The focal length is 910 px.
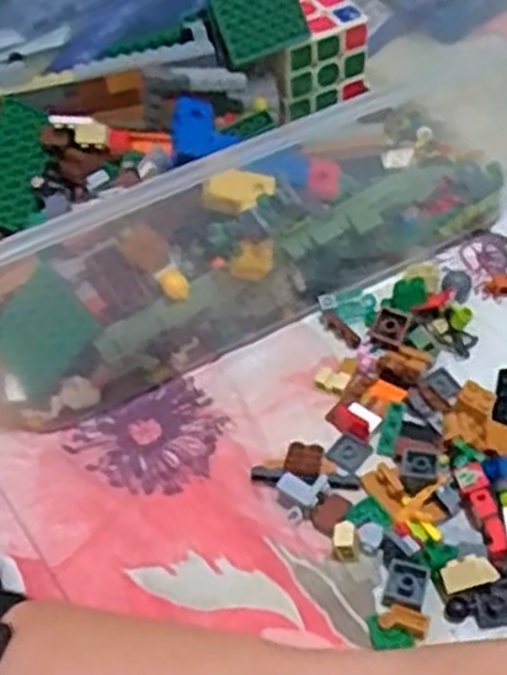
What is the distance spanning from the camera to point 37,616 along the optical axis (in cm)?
28.6

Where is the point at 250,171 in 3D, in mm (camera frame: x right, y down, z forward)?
(-1, -78, 436)

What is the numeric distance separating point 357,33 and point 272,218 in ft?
0.586

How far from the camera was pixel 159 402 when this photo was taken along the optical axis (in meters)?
0.437

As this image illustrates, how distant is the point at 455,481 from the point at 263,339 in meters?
0.130

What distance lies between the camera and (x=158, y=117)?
20.80 inches

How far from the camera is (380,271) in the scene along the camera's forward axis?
478 millimetres

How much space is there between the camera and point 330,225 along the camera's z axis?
46.6 cm

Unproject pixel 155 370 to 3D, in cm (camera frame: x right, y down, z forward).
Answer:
(-4.7, 1.7, 44.1)

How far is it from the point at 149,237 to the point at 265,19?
17.3 cm

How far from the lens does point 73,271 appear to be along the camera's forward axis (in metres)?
0.445

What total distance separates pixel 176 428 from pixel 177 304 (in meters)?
0.059

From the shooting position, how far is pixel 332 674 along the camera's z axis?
0.255m

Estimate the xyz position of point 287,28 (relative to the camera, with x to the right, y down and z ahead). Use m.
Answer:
(0.020, -0.175, 0.532)

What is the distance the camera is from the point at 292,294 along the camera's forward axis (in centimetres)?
44.9

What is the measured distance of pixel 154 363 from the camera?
1.436 feet

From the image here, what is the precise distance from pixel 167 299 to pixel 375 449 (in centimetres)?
12.1
